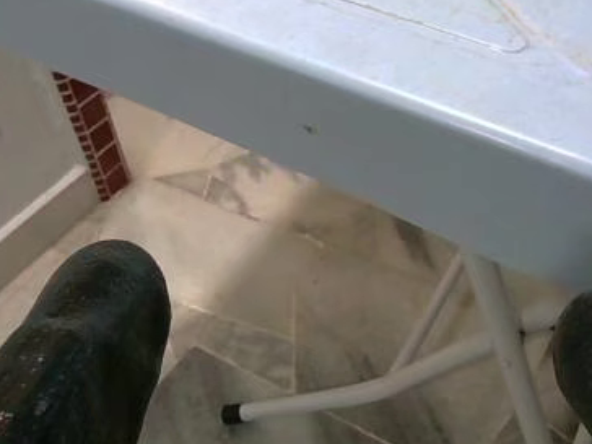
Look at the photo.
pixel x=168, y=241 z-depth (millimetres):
1117
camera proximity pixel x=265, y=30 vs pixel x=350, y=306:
pixel x=265, y=30
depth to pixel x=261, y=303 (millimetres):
1023
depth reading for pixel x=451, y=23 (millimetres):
182
